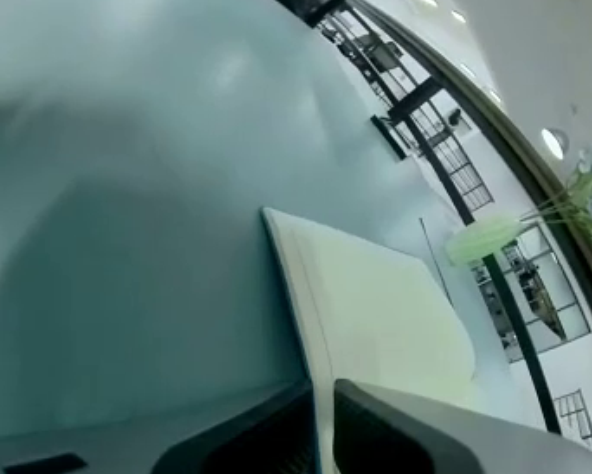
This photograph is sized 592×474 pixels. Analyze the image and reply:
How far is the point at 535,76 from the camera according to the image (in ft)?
8.375

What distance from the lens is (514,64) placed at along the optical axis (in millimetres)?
2649

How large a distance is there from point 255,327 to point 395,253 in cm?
17.1

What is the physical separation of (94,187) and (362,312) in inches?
5.98

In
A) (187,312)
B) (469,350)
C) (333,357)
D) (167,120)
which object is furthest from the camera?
(469,350)

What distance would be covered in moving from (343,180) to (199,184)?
0.502ft

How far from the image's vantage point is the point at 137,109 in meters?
0.133

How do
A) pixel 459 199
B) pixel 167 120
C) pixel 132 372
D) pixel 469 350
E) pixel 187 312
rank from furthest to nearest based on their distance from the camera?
pixel 459 199, pixel 469 350, pixel 167 120, pixel 187 312, pixel 132 372

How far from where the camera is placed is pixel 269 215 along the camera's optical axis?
15.1cm

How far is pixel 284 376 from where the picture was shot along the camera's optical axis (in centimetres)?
10.5

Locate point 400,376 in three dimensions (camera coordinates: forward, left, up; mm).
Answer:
(141, -64, -87)

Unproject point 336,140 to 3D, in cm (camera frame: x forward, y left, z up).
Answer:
(30.2, -4.7, 11.5)

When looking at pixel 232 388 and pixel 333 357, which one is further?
pixel 333 357

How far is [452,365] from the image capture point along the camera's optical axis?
18.8 centimetres

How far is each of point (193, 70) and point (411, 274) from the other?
0.857ft

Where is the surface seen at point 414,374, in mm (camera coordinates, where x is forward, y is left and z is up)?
(150, -79, -93)

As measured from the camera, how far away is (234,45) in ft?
0.890

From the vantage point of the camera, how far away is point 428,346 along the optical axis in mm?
179

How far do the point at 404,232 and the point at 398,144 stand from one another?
298mm

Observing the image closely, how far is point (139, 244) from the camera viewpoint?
0.098 m

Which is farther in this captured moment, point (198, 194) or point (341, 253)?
point (341, 253)

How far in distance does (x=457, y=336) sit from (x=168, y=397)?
261mm

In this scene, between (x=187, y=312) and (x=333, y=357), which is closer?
(x=187, y=312)
